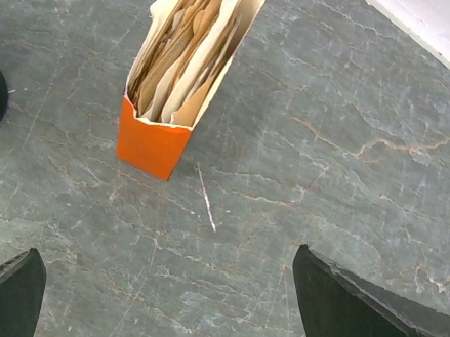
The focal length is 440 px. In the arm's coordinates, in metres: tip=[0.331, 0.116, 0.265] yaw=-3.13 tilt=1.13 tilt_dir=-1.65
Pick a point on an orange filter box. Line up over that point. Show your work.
Orange filter box: pixel (152, 141)
Spot straight below the gripper: (121, 294)
Gap right in the picture ≈ 0.014 m
Gap up in the picture ≈ 0.109 m
Picture right, in the arm's axes = (cos(yaw), sin(yaw)) = (cos(-3.13), sin(-3.13)) = (-1.000, -0.012)
Picture up, in the arm's axes = (-sin(yaw), cos(yaw)) = (0.012, -1.000)
Move = gap right × picture right + gap up × picture up = 0.014 × (-1.000, -0.012) + 0.109 × (0.012, -1.000) = (-0.013, -0.109) m
Goal = tip + move = (0.331, 0.116) + (-0.013, -0.109) = (0.318, 0.007) m
Distance to move = √((-0.013)² + (-0.109)²) = 0.110 m
Lined up before the move (within 0.02 m)? 0.110 ≥ 0.02, so no
